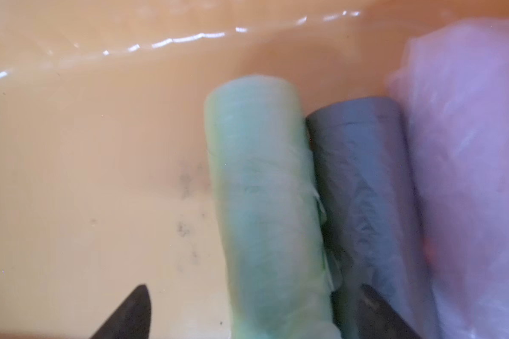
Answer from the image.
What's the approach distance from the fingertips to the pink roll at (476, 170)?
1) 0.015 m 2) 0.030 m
2) 0.030 m
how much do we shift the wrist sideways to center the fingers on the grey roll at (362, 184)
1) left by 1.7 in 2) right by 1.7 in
2) right by 1.7 in
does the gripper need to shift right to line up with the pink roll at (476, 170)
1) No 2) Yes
2) Yes
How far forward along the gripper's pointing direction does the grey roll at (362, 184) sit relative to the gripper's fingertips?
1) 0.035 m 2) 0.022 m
1) 0.035 m
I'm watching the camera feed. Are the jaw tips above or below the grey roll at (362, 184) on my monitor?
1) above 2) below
2) below
